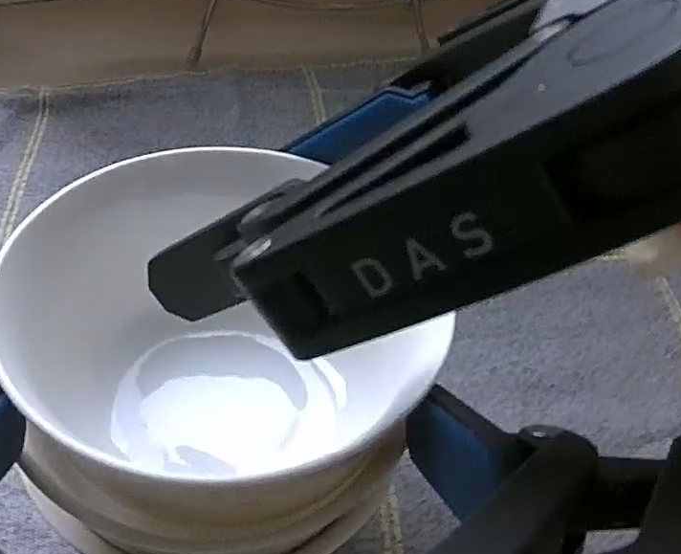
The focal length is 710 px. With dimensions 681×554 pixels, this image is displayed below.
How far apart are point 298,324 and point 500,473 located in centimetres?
4.2

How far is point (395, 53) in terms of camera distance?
43.1 centimetres

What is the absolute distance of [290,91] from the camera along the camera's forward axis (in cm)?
39.2

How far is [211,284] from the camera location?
0.531 feet

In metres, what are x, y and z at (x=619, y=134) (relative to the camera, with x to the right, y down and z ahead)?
(0.032, -0.015, 0.076)

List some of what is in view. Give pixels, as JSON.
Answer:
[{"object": "stacked bowls", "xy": [216, 522]}]

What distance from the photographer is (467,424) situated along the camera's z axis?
130mm

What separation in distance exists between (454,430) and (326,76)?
1.019ft

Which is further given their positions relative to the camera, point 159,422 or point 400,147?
point 159,422

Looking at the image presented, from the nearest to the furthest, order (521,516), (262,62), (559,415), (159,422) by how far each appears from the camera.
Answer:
(521,516) → (159,422) → (559,415) → (262,62)

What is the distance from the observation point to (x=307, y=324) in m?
0.11

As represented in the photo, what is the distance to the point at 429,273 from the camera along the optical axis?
9.6 cm

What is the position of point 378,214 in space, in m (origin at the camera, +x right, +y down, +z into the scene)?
(0.005, -0.008, 0.094)

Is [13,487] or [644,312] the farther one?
[644,312]

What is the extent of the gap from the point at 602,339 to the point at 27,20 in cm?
41.1

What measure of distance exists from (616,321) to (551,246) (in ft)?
0.77

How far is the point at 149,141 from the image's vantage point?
13.84 inches

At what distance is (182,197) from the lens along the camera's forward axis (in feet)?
0.65
